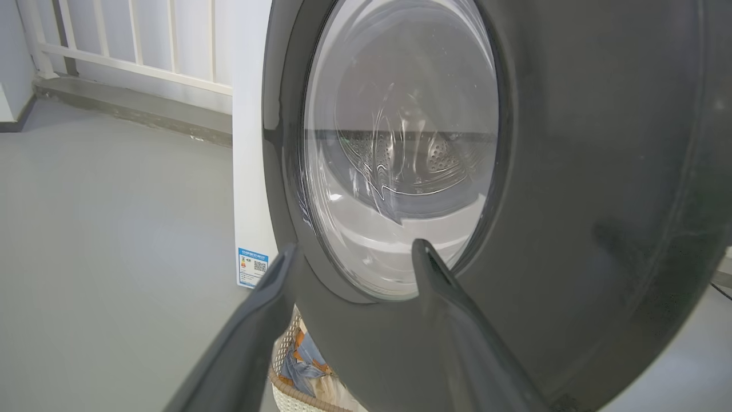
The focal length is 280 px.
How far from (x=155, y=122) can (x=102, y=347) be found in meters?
1.107

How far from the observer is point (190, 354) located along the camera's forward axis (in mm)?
489

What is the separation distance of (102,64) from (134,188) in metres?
0.975

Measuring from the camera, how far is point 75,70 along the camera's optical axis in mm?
1322

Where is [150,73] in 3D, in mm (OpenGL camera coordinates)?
(-947, 572, -1224)

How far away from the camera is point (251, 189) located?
19.31 inches

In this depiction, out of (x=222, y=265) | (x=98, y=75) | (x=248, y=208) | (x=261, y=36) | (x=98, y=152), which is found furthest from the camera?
(x=98, y=75)

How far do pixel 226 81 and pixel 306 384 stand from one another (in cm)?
124.0

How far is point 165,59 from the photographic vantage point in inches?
47.40

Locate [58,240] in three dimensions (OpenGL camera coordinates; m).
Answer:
(-0.698, -0.087, -0.618)

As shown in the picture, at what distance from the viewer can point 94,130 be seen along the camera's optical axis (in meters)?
1.094

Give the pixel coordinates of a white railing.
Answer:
[137,67]

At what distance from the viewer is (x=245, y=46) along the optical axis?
0.390m

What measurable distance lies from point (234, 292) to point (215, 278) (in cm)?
6.0

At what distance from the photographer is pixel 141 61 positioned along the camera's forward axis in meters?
1.215

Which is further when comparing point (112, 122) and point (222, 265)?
point (112, 122)

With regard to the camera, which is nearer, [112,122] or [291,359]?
[291,359]

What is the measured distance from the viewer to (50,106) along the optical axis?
3.878ft
